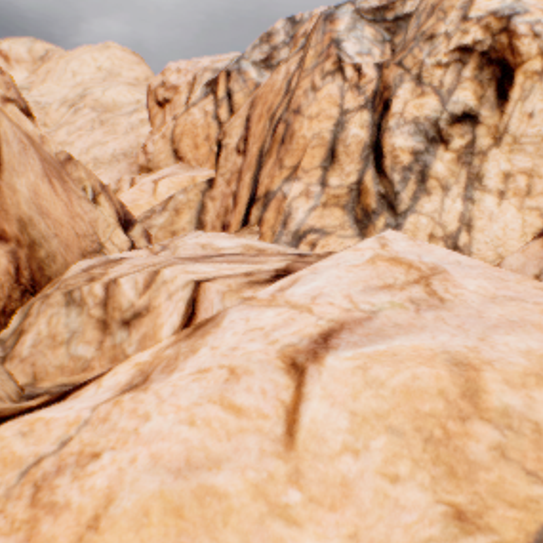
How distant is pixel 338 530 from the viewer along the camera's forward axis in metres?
4.34

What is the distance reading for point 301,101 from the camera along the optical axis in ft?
69.7

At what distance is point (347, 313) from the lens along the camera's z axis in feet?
19.0

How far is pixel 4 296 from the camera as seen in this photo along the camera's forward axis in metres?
10.2

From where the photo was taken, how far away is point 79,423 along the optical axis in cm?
573

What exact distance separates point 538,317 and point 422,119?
12498mm

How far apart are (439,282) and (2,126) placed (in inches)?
344

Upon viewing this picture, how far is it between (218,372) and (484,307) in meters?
2.58

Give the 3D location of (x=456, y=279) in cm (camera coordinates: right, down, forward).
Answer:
(196, 8, 619)

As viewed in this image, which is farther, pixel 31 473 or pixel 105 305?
pixel 105 305

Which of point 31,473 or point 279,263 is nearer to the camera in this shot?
point 31,473

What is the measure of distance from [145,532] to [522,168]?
46.2 ft

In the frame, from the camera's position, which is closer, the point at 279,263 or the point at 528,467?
the point at 528,467

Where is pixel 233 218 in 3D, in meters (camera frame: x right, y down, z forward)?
(-1.33, -2.10, 24.98)

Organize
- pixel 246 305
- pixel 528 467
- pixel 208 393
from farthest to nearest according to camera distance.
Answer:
pixel 246 305 > pixel 208 393 > pixel 528 467

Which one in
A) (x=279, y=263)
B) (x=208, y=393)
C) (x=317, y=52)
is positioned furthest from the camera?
(x=317, y=52)

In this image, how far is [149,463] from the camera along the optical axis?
16.4ft

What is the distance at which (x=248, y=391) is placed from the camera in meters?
5.11

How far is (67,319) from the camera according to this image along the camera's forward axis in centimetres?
865

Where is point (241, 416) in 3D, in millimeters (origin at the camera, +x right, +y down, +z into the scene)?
(-213, 1172, 4998)

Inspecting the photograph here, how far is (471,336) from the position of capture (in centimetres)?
526

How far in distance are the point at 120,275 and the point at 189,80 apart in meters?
35.2

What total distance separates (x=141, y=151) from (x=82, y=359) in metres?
35.7
